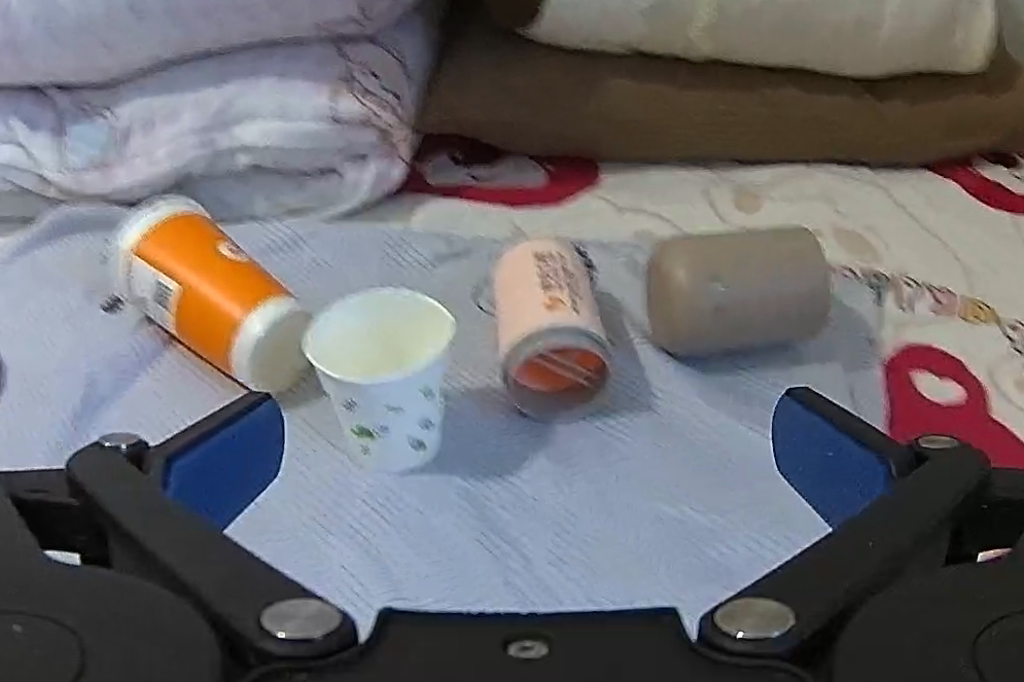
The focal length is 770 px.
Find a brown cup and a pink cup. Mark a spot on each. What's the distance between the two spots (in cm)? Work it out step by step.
Brown cup: pixel (739, 289), depth ≈ 43.9 cm
Pink cup: pixel (553, 325), depth ≈ 40.8 cm
Gap across the image ≈ 11.2 cm
Depth gap = 43.9 − 40.8 = 3.1 cm
Distance = √(gap across the image² + depth gap²) = √(11.2² + 3.1²) = 11.6 cm
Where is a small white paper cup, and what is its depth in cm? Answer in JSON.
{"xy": [383, 373], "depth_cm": 36.7}
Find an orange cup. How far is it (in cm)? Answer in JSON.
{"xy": [210, 294], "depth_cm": 42.3}
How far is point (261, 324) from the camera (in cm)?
41.0
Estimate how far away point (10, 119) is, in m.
0.565
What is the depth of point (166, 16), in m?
0.522
